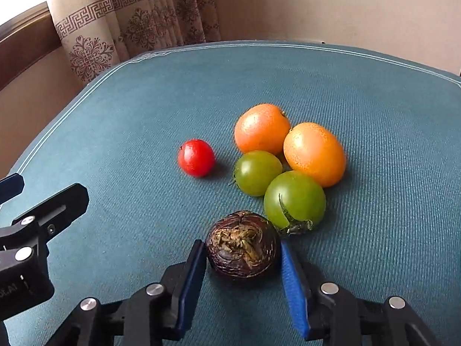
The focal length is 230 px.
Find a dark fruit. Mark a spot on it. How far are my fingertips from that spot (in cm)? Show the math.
Where the fingertips would meet: at (244, 250), depth ≈ 12.9 cm
Dark fruit: at (243, 245), depth ≈ 10.6 cm
Ahead = object depth - fingertip depth = 10.6 - 12.9 = -2.3 cm
Right of the fingertips ≈ -0.1 cm
Down from the fingertips ≈ -0.9 cm
Total distance = sqrt(ahead^2 + right^2 + down^2) = sqrt((-2.3)^2 + (-0.1)^2 + (-0.9)^2) = 2.5 cm
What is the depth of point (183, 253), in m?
0.13
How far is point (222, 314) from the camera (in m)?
0.11
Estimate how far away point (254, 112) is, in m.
0.15
